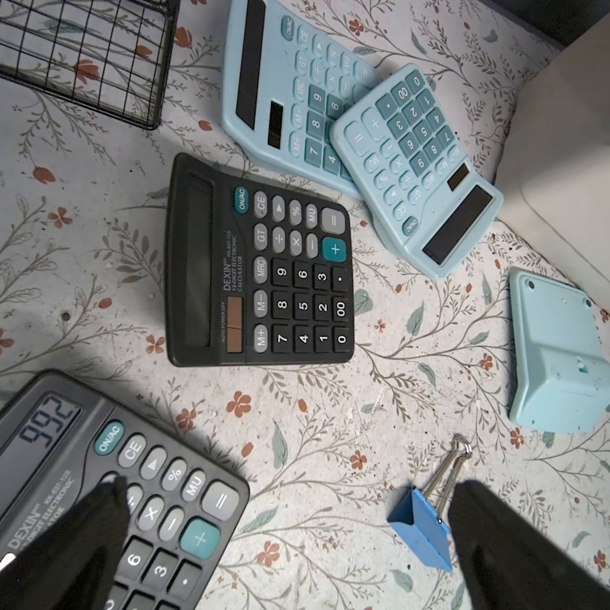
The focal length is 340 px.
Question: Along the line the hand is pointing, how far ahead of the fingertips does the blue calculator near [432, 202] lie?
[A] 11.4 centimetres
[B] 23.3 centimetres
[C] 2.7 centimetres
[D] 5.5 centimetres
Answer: B

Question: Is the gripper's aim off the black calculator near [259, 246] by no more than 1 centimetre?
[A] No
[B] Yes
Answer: A

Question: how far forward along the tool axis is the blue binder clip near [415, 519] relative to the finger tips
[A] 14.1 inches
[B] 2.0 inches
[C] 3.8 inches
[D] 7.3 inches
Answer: C

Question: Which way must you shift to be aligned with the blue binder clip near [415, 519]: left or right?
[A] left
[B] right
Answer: B

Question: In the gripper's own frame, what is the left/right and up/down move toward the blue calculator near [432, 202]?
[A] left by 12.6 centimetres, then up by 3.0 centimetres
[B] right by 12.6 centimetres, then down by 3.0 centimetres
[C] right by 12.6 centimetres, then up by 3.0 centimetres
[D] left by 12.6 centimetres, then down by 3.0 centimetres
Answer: C

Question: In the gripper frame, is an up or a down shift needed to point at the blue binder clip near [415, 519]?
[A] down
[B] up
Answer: A

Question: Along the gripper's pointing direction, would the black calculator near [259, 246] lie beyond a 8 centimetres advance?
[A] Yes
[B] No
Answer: A

